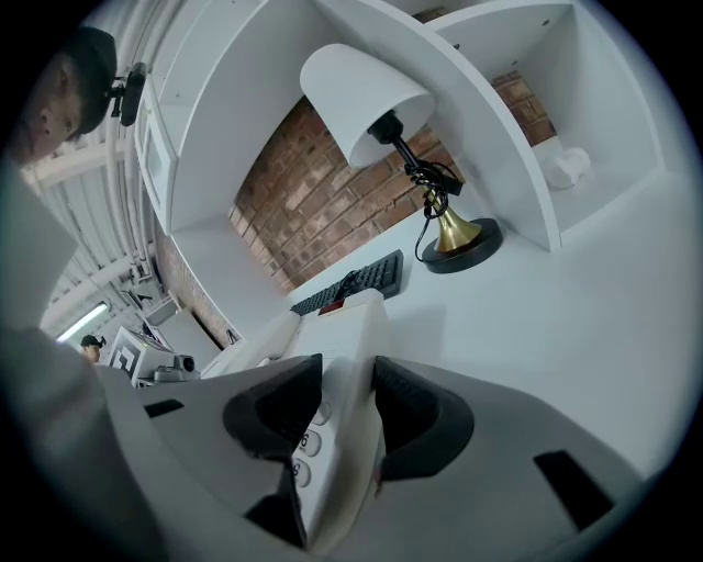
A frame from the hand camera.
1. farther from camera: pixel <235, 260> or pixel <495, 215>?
Pixel <235, 260>.
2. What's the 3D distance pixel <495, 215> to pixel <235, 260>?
0.73 meters.
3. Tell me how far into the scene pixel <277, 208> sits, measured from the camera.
0.55 meters.
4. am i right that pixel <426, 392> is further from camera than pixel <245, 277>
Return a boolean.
False
